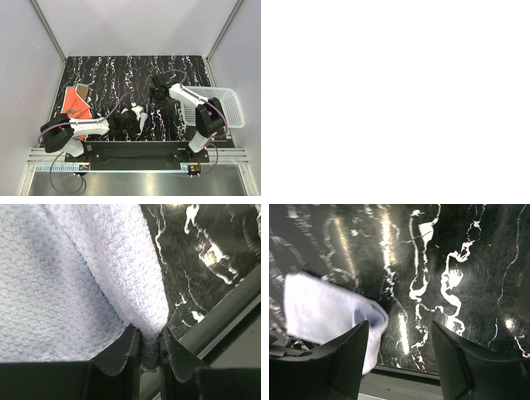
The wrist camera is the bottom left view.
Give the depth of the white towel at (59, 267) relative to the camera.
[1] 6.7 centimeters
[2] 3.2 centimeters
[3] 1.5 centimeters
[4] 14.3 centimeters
[4]
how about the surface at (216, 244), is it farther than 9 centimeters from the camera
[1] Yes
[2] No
[1]
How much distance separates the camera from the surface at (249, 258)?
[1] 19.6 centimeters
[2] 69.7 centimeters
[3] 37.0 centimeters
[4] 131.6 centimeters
[1]
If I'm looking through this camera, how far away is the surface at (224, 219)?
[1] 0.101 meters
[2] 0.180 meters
[2]
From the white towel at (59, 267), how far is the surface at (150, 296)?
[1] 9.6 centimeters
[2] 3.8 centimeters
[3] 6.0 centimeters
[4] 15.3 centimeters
[3]
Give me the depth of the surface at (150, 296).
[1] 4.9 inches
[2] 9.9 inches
[1]
